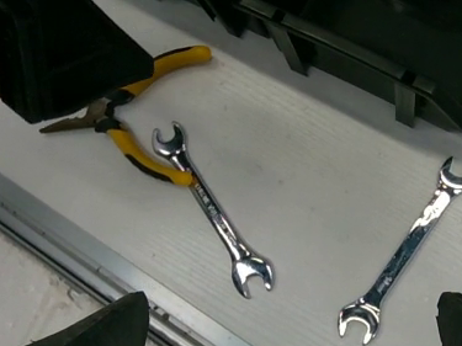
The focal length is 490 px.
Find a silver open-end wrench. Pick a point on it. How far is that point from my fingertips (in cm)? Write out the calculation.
Where the fingertips would meet: at (290, 306), depth ≈ 14.9 cm
Silver open-end wrench: at (362, 312), depth ≈ 33.7 cm
Ahead = object depth − fingertip depth = 33.7 − 14.9 = 18.8 cm
Right of the fingertips ≈ 4.8 cm
Down from the fingertips ≈ 3.4 cm
Distance = √(ahead² + right² + down²) = √(18.8² + 4.8² + 3.4²) = 19.7 cm
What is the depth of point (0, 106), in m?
0.420
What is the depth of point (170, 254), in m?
0.373
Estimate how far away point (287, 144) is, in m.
0.362
